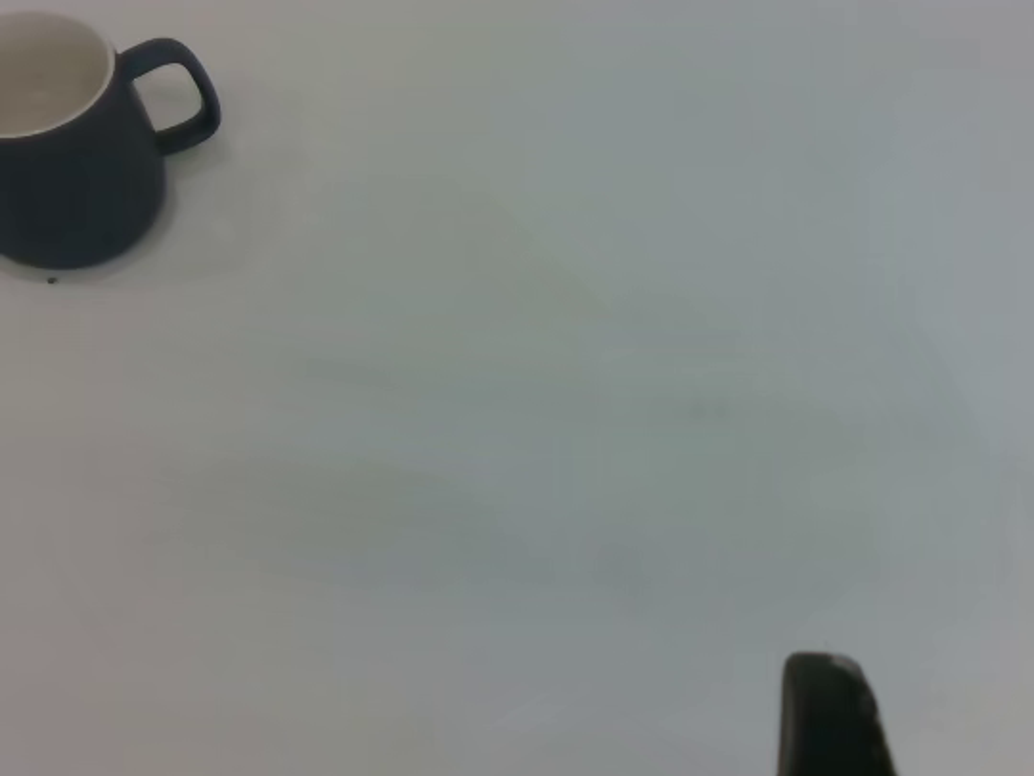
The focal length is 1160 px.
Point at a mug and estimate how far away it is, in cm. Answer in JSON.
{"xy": [87, 138], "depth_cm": 48.8}
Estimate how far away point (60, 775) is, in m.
0.430
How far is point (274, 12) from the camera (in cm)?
63.5
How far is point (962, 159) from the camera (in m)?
0.628
